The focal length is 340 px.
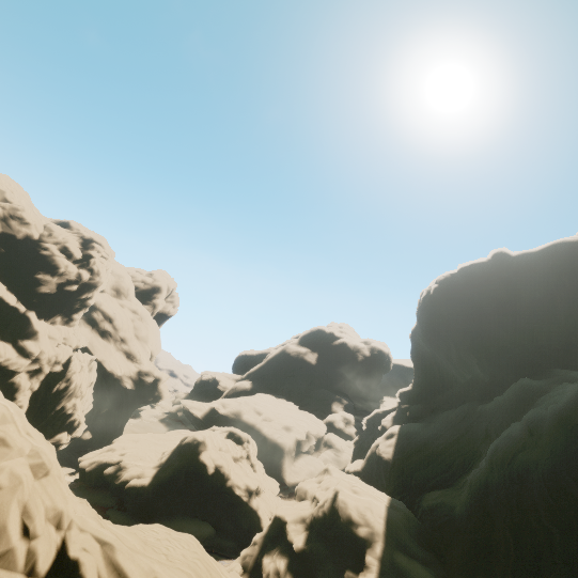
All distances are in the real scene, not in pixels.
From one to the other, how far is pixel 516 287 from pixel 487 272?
4204 mm

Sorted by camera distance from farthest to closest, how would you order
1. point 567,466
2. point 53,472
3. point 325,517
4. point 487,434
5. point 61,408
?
point 61,408
point 487,434
point 325,517
point 567,466
point 53,472

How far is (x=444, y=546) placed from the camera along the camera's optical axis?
107 feet

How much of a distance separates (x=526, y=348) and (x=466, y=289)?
447 inches

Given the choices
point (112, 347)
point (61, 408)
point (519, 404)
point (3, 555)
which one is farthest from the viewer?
point (112, 347)

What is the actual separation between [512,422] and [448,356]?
1929 cm

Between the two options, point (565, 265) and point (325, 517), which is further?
point (565, 265)

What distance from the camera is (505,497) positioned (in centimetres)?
2760

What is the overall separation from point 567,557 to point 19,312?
2486 inches

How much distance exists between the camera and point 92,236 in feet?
204

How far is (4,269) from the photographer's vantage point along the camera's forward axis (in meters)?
49.0

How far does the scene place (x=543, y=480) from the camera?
2504 centimetres

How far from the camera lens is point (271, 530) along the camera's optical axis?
121 ft

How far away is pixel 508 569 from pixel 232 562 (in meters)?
26.7

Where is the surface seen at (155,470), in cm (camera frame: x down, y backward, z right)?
(2277, -4309, -1687)

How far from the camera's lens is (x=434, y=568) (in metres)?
30.5

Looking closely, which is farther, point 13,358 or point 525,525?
point 13,358

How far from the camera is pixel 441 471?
40736 mm

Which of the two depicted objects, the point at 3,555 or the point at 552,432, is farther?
the point at 552,432

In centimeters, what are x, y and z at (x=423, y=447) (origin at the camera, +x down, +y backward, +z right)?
(2020, -4517, 1715)

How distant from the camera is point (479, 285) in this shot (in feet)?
165

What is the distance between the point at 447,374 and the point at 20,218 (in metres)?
73.0

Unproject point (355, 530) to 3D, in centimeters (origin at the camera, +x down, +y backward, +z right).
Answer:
(2172, -3176, 590)
